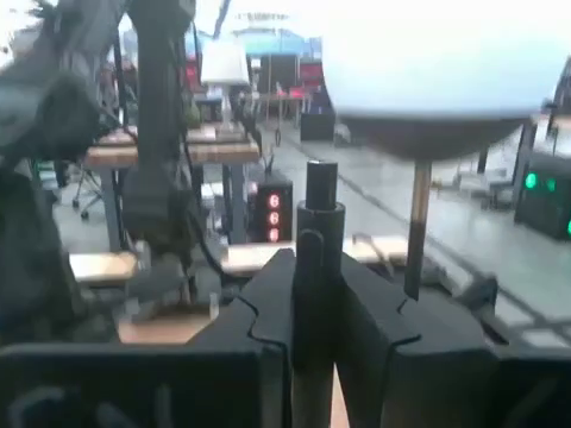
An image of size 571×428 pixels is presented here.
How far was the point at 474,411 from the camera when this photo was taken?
0.131 ft

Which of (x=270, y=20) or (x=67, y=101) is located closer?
(x=67, y=101)

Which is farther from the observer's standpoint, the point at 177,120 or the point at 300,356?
the point at 177,120

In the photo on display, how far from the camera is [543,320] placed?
189.7 centimetres

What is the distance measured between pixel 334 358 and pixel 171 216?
0.382 m

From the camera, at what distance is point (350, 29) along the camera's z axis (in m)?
0.322

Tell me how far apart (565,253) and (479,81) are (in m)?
2.875

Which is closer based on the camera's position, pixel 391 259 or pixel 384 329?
pixel 384 329

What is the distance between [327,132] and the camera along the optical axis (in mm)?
4741

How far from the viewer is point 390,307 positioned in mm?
74

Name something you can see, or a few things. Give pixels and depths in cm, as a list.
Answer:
- black pen (317, 243): 8.6 cm

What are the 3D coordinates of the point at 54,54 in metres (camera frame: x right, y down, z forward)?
(-0.180, -0.124, 0.291)

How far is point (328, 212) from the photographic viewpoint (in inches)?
3.40

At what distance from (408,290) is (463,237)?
8.900 feet

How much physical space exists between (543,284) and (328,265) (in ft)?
8.510

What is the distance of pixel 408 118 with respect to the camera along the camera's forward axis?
0.993 feet

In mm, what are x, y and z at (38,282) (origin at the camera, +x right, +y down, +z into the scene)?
(-145, 40, 220)

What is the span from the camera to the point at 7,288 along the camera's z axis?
21.4 centimetres
